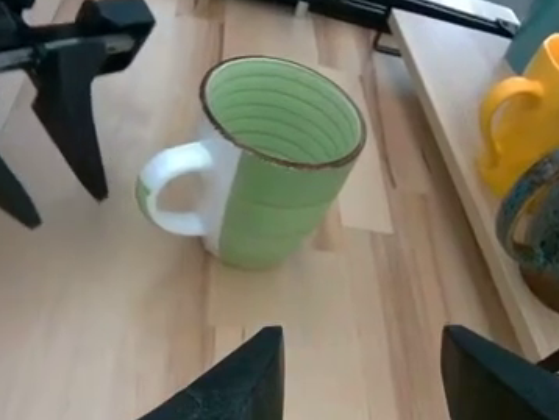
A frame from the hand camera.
Operator: If columns are counted from the image's left edge, is the handle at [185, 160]'s column number minus the pale green ceramic mug's negative or positive?
Robot: negative
Operator: Suppose a tracker confused the two and placed the pale green ceramic mug at the handle's location. In the image, is its error toward the right or left?
Robot: left
